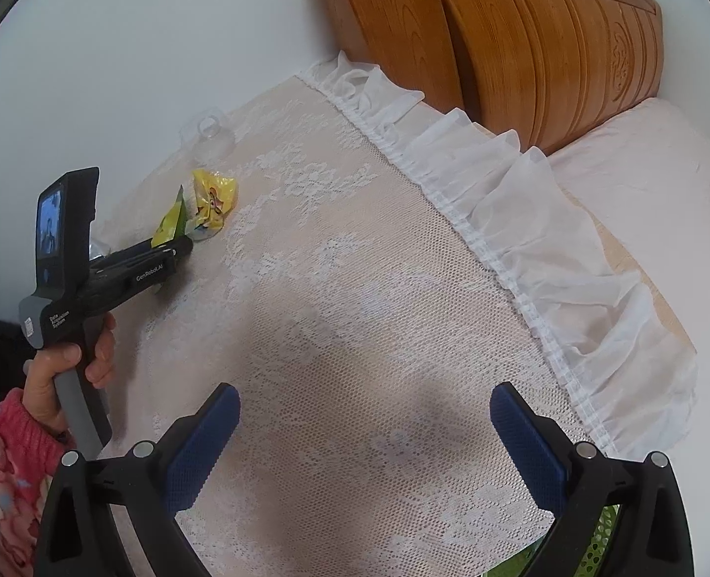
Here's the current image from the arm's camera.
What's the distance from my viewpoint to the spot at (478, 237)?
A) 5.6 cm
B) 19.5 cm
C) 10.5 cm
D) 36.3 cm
B
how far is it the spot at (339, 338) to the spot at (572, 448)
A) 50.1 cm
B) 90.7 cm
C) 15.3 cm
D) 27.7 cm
C
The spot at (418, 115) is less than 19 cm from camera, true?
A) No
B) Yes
A
